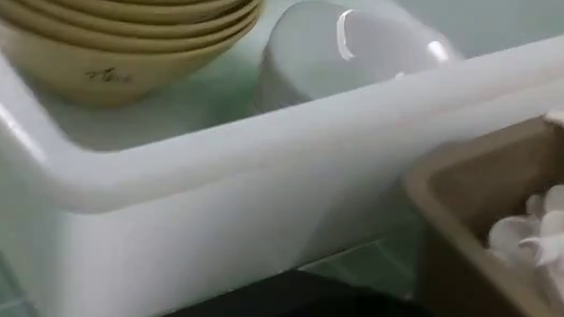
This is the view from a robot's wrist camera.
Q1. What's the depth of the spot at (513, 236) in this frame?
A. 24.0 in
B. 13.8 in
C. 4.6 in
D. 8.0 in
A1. A.

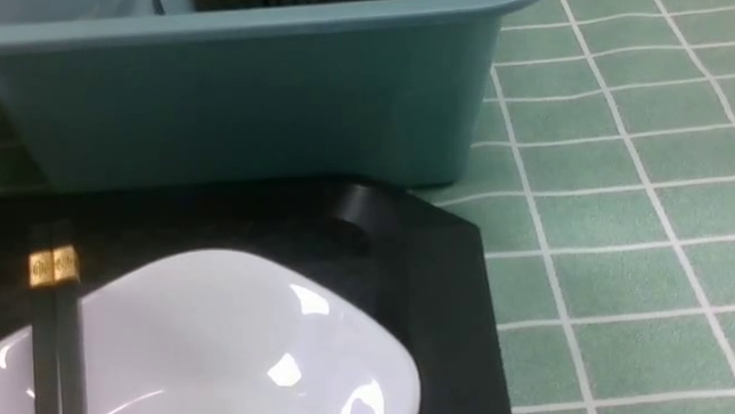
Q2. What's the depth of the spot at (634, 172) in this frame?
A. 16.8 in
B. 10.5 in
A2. A.

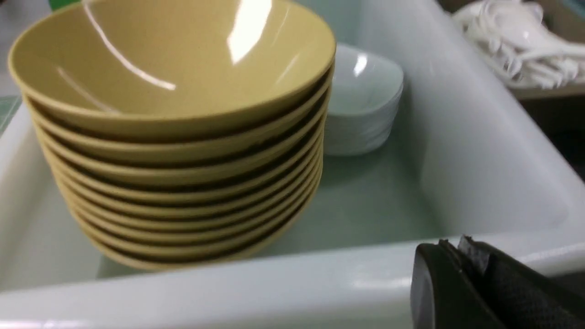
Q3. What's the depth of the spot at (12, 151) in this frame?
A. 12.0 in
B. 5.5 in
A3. A.

